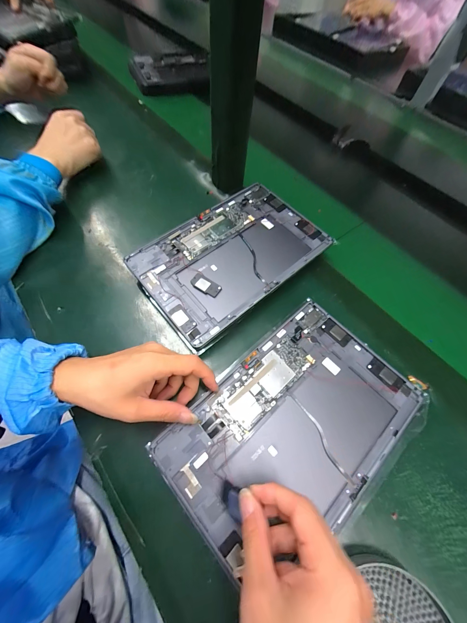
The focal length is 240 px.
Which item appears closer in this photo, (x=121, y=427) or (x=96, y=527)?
(x=121, y=427)

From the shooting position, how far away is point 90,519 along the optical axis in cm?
30.7

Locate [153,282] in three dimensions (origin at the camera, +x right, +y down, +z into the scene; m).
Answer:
(-0.106, -0.038, 0.312)

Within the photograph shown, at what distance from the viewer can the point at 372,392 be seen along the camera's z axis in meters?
0.268

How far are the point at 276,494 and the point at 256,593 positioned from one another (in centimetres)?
4.9

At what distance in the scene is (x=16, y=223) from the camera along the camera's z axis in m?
0.313

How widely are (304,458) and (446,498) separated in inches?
5.90

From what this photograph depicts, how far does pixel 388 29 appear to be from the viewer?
90.8 cm

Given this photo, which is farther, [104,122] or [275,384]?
[104,122]

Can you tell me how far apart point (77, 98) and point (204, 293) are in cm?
56.5

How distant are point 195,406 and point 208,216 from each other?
0.269 m

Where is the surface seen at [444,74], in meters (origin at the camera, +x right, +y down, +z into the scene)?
(0.536, -0.601, 0.600)

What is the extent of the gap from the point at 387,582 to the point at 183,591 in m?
0.176

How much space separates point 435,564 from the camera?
216 millimetres

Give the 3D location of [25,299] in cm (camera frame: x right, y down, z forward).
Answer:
(-27.7, -1.7, 31.4)

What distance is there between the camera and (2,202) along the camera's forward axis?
0.998 ft

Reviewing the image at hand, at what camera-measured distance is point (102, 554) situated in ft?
0.945

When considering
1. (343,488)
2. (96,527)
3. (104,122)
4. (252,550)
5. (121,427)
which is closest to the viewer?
(252,550)

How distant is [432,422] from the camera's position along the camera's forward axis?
10.59 inches

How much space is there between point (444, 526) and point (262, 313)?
280 millimetres

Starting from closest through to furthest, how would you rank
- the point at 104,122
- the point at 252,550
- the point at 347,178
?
1. the point at 252,550
2. the point at 104,122
3. the point at 347,178

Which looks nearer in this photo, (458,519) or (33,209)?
(458,519)

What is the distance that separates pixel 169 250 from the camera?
1.091 feet
